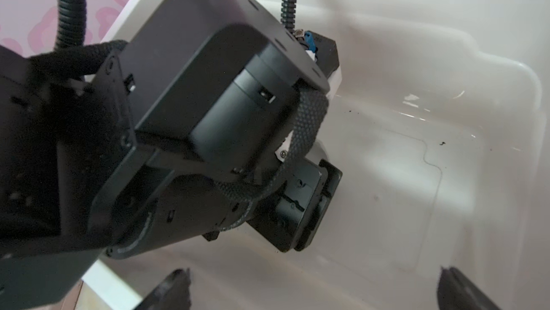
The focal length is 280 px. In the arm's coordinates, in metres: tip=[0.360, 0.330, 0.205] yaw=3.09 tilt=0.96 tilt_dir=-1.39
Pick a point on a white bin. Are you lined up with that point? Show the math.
White bin: pixel (487, 129)
Where the gripper would land if lowered straight down: (373, 275)
Offset right in the picture ≈ 0.116 m
Offset up in the picture ≈ 0.111 m
Picture right, in the arm's axes = (cos(yaw), sin(yaw)) = (cos(3.09), sin(3.09)) = (-0.999, 0.052)
Picture up, in the arm's axes = (-sin(yaw), cos(yaw)) = (-0.052, -0.999)
Move = offset right * picture right + offset up * picture up = 0.116 * (-0.999, 0.052) + 0.111 * (-0.052, -0.999) = (-0.122, -0.105) m
Target = tip + move = (0.360, 0.330) + (-0.122, -0.105) = (0.238, 0.225) m
Distance to move = sqrt((-0.122)^2 + (-0.105)^2) = 0.161 m
Lined up (within 0.02 m)? 0.161 >= 0.02, so no
